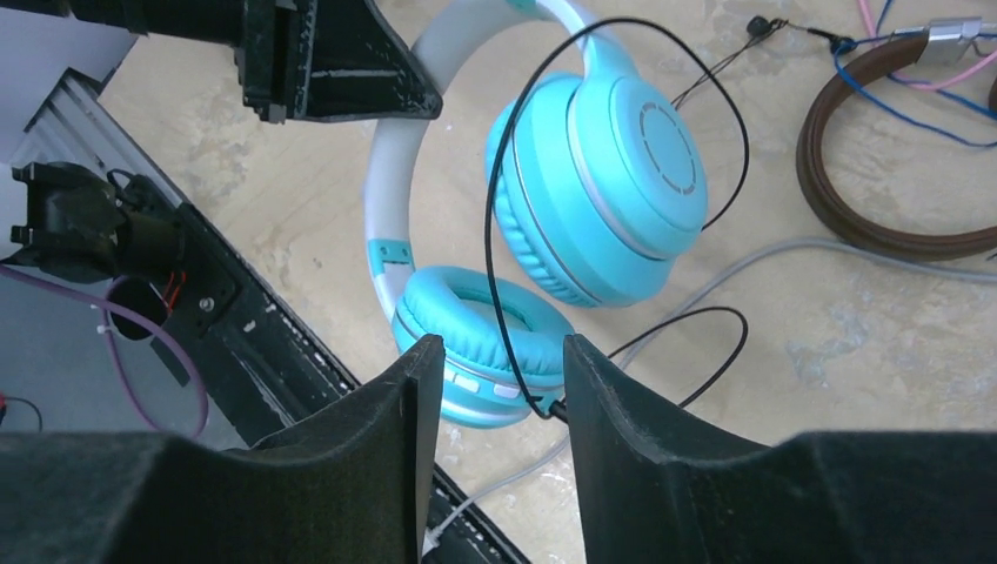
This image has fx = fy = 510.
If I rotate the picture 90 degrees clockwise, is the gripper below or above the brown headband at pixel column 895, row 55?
above
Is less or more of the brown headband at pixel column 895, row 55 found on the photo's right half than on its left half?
more
